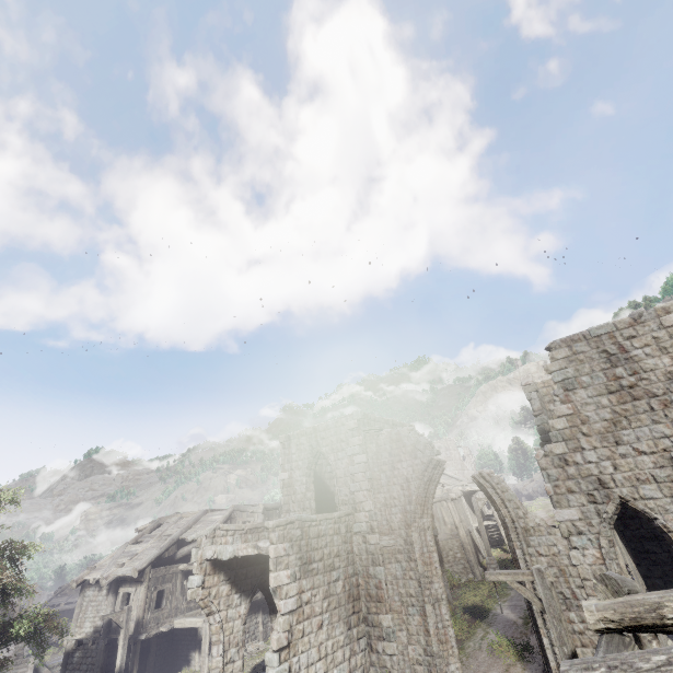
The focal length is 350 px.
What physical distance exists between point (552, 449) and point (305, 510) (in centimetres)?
1196

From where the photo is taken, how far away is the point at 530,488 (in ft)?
230

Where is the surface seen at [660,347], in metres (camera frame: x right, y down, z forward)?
(10.92, 0.39, 12.00)

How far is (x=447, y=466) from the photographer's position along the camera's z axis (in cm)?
4662

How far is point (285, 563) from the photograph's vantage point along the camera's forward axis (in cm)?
1283

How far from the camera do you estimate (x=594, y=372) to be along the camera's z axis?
42.3ft

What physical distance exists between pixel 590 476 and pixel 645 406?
293 centimetres

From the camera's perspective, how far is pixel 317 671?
12.2 metres

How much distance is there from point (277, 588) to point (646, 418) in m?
13.7

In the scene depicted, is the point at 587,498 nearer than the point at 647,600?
No

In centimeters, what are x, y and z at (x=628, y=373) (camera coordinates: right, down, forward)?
(1010, 131, 1230)

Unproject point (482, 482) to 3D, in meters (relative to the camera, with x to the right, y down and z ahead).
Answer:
(5.71, 5.76, 13.91)

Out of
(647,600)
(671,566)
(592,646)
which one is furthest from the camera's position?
(671,566)

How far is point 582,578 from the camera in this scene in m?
11.4

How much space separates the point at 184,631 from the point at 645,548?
85.0 ft

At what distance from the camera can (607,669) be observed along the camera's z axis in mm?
4103

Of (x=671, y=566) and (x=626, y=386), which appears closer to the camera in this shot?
(x=626, y=386)

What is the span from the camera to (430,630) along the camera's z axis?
1330cm

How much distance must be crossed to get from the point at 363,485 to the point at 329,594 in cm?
443

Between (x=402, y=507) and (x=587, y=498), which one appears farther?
(x=402, y=507)

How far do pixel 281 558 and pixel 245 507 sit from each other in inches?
506

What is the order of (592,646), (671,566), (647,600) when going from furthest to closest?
(671,566) → (592,646) → (647,600)

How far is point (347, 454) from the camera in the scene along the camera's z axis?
57.8 feet
